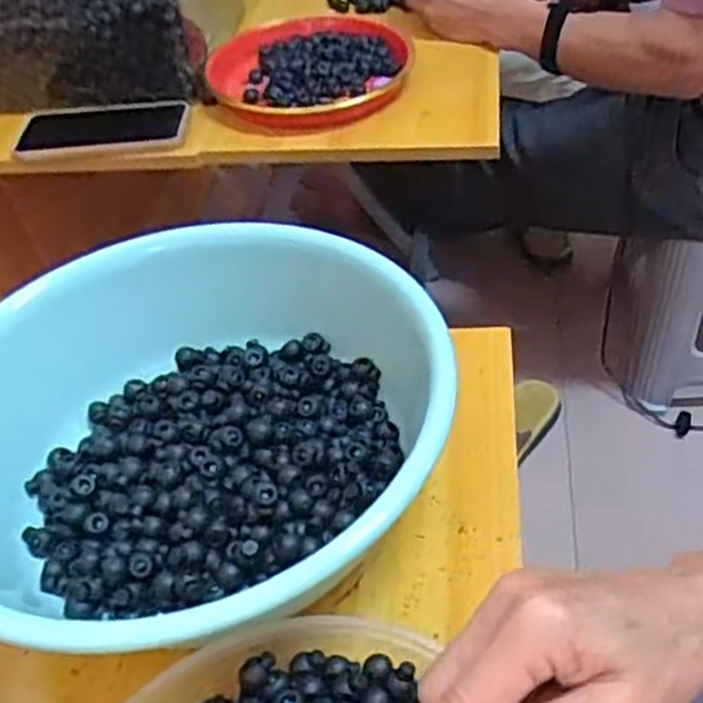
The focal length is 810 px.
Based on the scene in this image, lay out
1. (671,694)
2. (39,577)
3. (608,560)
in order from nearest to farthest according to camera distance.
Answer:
(671,694) < (39,577) < (608,560)

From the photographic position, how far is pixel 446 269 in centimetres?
143.0

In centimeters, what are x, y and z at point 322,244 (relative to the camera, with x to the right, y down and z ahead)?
(-1.7, -7.0, 55.2)

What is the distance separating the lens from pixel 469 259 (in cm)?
140.8

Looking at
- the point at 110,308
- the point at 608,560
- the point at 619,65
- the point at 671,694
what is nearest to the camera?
the point at 671,694

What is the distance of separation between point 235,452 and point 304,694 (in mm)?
159

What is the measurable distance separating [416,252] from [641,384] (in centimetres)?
44.3

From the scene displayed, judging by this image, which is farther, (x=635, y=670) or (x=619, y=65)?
(x=619, y=65)

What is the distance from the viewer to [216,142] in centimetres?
85.6

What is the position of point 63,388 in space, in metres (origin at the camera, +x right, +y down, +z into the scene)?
(-0.186, 0.026, 0.568)

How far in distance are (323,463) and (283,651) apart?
112 millimetres

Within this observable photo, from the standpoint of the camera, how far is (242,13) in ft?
3.56

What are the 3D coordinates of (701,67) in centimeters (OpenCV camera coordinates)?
(34.9, -28.4, 78.6)

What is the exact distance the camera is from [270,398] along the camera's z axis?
0.54 meters

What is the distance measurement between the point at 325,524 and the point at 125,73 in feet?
1.98

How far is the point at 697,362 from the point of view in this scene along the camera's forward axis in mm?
1110

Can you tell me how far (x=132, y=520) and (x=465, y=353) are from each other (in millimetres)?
253

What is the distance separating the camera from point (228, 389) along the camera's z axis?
21.87 inches

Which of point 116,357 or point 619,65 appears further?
point 619,65

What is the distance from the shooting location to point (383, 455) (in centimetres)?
50.5

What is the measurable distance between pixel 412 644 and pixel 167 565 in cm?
15.1

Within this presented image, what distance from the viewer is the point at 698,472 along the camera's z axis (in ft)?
3.56
